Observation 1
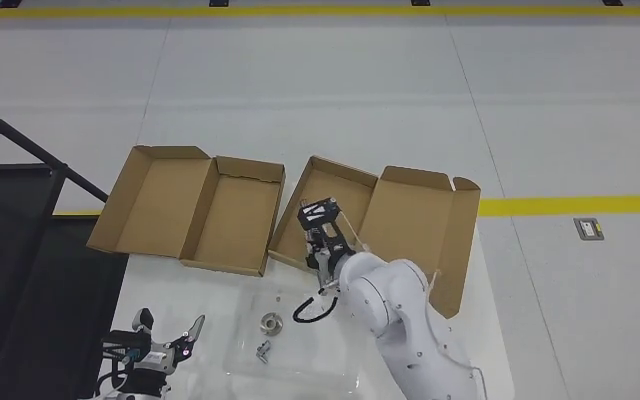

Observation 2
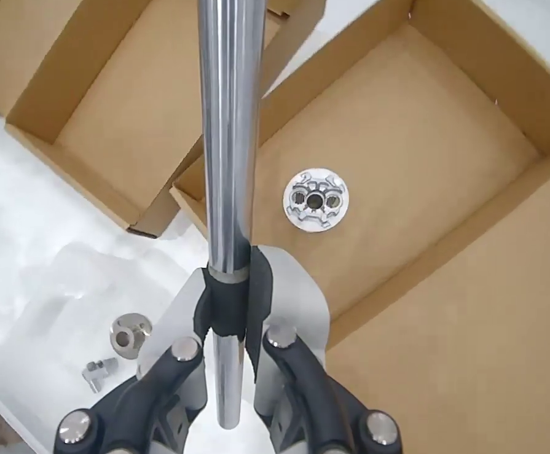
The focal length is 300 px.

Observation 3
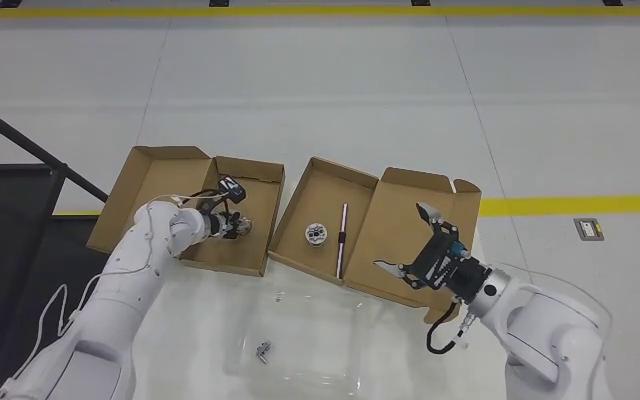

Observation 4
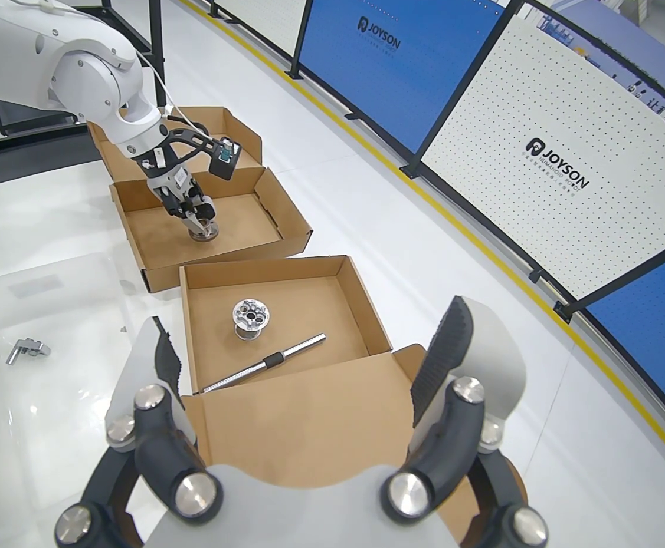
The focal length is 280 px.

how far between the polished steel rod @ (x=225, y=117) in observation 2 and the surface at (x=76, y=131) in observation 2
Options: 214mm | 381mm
381mm
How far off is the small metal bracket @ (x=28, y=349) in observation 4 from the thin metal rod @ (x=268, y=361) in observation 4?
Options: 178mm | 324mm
324mm
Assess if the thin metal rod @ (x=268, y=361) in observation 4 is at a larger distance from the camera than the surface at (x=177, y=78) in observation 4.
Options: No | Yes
No
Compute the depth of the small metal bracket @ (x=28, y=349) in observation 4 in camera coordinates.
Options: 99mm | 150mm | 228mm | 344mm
344mm
